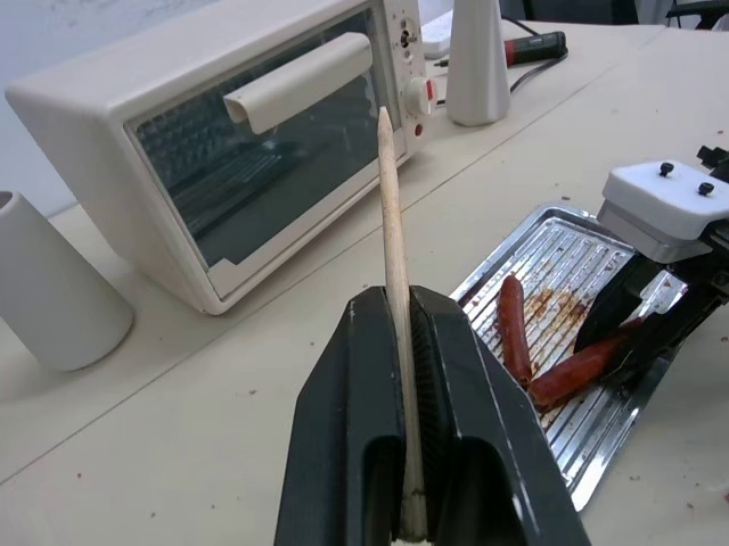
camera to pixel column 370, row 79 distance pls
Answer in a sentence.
The camera is 412 mm from pixel column 370, row 79.
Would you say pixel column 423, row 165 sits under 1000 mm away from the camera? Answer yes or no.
Yes
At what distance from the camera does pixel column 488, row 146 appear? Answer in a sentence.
Pixel column 488, row 146 sits about 543 mm away.
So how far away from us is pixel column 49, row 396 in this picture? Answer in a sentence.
It's about 382 mm away.
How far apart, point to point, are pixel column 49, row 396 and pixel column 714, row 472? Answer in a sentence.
I get 482 mm.
